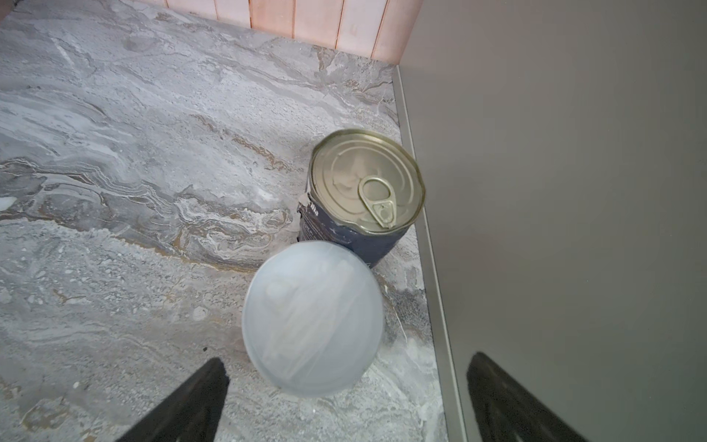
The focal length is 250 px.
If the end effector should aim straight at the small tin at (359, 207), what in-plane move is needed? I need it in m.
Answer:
0.009 m right and 0.034 m up
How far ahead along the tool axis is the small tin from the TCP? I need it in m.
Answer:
0.070 m
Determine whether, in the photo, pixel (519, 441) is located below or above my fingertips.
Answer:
below
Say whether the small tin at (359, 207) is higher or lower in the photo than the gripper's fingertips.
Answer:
higher
